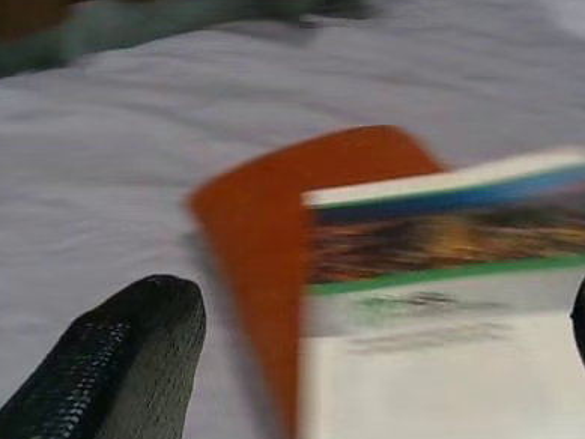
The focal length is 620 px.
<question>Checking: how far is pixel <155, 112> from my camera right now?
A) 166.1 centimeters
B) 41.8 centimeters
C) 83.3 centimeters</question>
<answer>C</answer>
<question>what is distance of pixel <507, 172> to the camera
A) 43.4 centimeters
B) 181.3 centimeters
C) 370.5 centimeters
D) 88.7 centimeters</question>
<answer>A</answer>
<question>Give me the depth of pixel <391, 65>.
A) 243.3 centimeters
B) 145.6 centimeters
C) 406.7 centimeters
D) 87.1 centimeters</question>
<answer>D</answer>
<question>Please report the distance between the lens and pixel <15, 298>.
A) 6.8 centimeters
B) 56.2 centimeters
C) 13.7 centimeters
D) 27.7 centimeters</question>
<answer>B</answer>
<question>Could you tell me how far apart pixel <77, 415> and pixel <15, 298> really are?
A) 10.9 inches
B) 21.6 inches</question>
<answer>B</answer>
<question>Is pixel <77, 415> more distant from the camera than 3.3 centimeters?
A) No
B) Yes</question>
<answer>B</answer>
